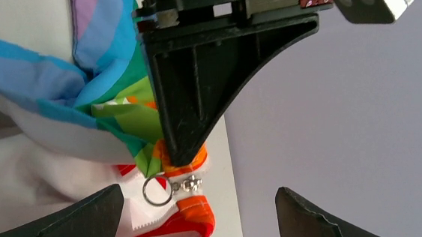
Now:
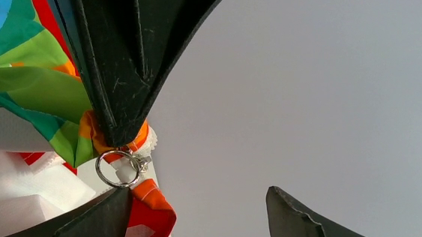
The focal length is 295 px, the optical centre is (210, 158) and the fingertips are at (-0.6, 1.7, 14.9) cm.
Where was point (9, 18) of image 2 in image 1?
[130, 65]
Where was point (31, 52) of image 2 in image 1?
[142, 87]
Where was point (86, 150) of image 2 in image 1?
[155, 167]
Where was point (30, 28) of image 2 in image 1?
[144, 71]
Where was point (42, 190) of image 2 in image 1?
[133, 195]
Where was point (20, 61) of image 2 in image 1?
[133, 95]
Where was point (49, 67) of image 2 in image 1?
[147, 103]
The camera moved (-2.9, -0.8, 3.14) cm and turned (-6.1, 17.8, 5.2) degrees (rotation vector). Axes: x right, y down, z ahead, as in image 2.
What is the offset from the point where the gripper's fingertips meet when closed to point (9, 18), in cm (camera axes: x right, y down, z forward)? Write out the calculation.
Same point in image 1: (130, 65)
Lens distortion: small, but the parallax is too slight for a reliable depth
Depth by eye ≈ 24.6 cm
Right of the camera ≈ -17.0 cm
Down from the camera ≈ -11.9 cm
Offset = (right, down, depth) − fingertips = (-17.0, -11.9, 24.6) − (-0.6, 1.7, 14.9) = (-16.4, -13.6, 9.7) cm
If I closed now, would that point be between the fingertips? no
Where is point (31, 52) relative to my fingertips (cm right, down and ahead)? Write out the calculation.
Same point in image 1: (142, 87)
Lens distortion: small, but the parallax is too slight for a reliable depth
Depth by eye ≈ 27.7 cm
Right of the camera ≈ -17.0 cm
Down from the camera ≈ -10.2 cm
Offset = (right, down, depth) − fingertips = (-17.0, -10.2, 27.7) − (-0.6, 1.7, 14.9) = (-16.4, -11.9, 12.8) cm
If I closed now, would that point be between the fingertips? no
